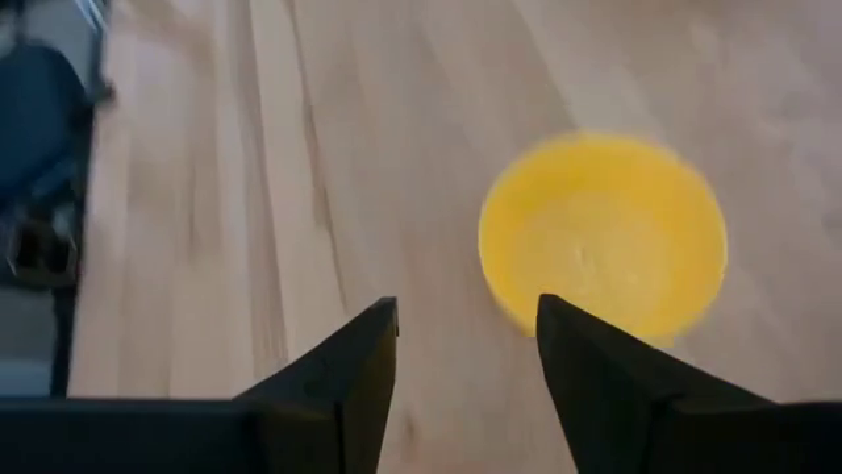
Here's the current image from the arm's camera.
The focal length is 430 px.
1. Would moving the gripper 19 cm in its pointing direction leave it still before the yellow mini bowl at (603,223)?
no
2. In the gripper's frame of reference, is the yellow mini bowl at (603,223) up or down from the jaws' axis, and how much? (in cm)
2.6 down
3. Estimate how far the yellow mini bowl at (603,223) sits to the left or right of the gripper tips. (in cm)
9.9 to the right
